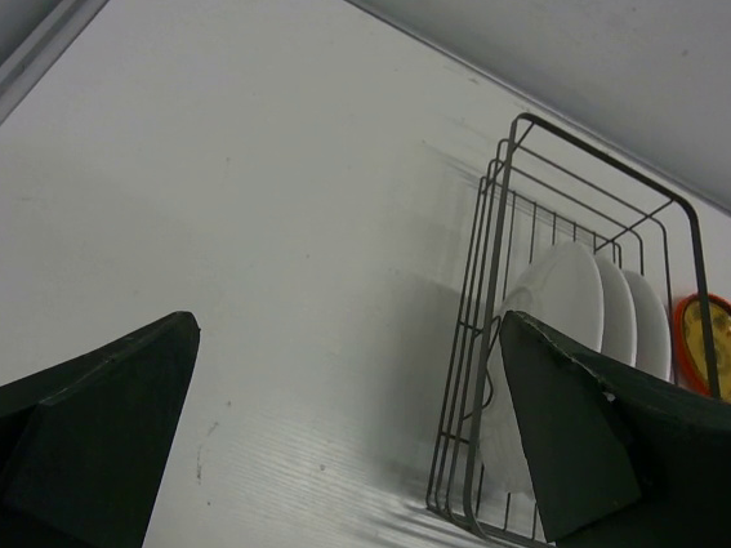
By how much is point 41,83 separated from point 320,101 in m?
0.260

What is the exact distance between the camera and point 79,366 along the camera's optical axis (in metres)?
0.099

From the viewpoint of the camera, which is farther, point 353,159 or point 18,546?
point 353,159

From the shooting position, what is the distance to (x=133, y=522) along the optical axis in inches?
4.33

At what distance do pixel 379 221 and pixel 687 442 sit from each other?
17.98 inches

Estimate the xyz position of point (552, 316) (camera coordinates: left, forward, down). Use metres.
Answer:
(-0.129, 0.346, 0.029)

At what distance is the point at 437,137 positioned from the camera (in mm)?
592

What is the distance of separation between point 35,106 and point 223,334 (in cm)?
25.5

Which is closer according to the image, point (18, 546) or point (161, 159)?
point (18, 546)

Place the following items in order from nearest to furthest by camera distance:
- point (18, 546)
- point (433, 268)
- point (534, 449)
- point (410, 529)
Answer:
point (18, 546) → point (534, 449) → point (410, 529) → point (433, 268)

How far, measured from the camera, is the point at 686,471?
0.207 feet

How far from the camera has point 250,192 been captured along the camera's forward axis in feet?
1.540

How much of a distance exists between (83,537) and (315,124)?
48.5 cm

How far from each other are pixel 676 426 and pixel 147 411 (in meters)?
0.105

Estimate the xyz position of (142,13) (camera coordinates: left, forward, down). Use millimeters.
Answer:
(227, 503, -265)

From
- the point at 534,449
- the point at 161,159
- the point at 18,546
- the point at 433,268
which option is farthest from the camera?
the point at 433,268

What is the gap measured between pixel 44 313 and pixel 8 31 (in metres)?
0.285

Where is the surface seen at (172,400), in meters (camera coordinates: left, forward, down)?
(0.050, 0.131, 0.033)

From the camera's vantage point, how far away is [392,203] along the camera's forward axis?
52.7 centimetres

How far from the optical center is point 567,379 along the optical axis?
10.0 cm

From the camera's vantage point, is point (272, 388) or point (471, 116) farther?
point (471, 116)

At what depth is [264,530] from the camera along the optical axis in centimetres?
36.5

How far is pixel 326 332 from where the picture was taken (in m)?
0.444
